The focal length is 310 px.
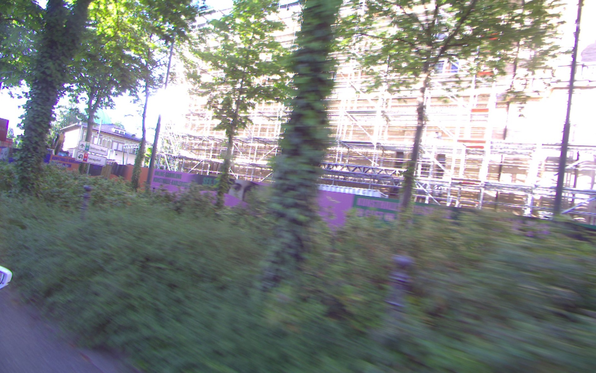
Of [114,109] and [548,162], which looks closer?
[548,162]

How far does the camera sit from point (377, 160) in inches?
781

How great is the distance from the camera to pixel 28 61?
6151mm

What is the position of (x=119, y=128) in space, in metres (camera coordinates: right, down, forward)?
(-41.59, -14.69, 70.74)

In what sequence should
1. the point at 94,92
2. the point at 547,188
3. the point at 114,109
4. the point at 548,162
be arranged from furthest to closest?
the point at 114,109, the point at 94,92, the point at 548,162, the point at 547,188

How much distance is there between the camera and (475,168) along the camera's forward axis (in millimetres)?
18844

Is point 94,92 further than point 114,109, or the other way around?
point 114,109

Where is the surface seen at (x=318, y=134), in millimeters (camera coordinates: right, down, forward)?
(172, -531, 2811)

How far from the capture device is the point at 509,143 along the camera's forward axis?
1522 cm

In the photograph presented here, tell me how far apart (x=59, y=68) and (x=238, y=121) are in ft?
19.4

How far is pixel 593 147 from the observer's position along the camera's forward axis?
13.9 metres

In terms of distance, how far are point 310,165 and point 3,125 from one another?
25937 millimetres

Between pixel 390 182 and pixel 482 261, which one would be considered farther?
pixel 390 182

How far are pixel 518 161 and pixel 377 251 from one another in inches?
686

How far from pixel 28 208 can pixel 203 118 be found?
25.6 meters

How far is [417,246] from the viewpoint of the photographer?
3.77 metres

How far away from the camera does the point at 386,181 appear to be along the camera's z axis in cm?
2136

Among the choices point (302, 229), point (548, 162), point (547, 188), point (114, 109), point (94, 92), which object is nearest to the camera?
point (302, 229)

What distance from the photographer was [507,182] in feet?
57.3

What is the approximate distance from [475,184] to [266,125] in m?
17.2

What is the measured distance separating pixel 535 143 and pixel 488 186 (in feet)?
9.49

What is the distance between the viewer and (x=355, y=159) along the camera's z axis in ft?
74.6

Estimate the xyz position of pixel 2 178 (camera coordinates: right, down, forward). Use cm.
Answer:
(-739, -38, 762)
